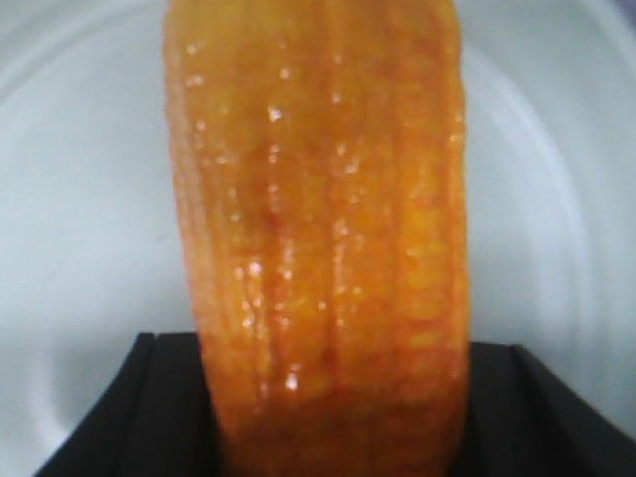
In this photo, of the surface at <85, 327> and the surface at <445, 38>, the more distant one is the surface at <85, 327>.
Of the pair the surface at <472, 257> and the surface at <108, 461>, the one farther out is the surface at <472, 257>.
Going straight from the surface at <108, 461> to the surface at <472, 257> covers 103 mm.
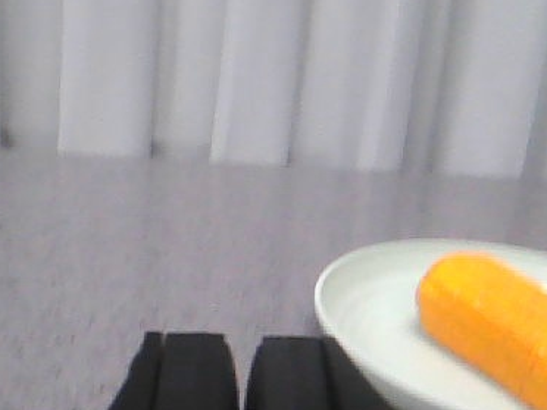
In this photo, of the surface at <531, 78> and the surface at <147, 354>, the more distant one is the surface at <531, 78>.
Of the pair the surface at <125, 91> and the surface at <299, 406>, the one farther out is the surface at <125, 91>.
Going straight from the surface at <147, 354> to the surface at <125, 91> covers 629 mm.
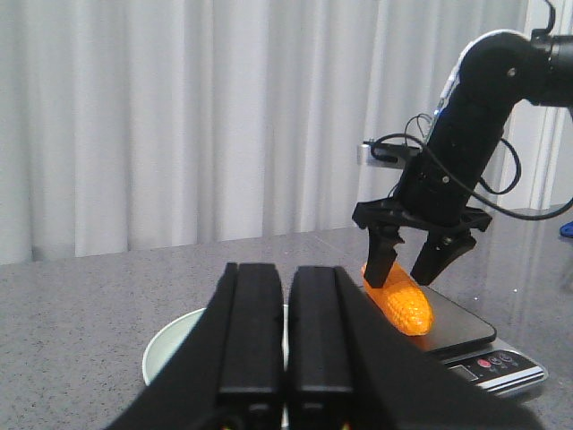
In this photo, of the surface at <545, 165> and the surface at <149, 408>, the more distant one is the surface at <545, 165>.
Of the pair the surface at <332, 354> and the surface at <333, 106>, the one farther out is the surface at <333, 106>.
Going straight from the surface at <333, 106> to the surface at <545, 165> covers 668 mm.
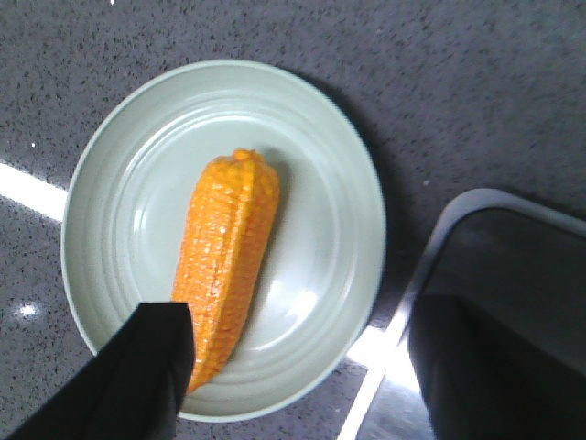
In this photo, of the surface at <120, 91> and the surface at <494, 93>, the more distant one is the surface at <120, 91>.
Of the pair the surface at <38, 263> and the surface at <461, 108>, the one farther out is the surface at <38, 263>.
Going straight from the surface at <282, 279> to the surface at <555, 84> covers 179 mm.
